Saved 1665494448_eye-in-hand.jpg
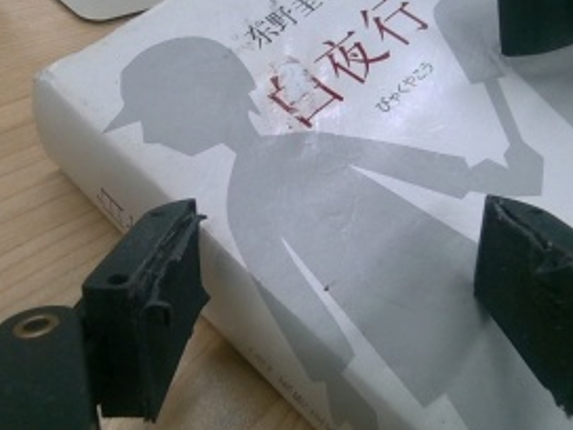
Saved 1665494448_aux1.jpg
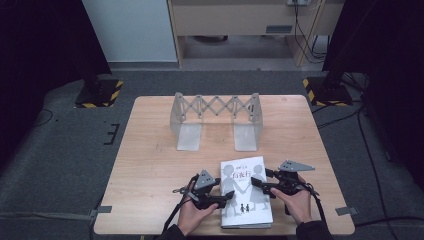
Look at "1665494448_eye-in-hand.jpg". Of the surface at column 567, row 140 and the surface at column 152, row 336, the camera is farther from the surface at column 567, row 140.
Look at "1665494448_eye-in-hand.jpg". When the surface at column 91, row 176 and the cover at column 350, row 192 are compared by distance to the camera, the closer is the cover at column 350, row 192.
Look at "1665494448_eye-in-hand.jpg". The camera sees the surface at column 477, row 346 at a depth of 9.1 centimeters.
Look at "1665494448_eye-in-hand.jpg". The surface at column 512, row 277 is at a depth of 8.3 centimeters.
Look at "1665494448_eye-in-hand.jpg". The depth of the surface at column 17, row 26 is 20.2 centimeters.
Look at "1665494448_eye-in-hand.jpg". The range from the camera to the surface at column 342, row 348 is 10.3 centimeters.
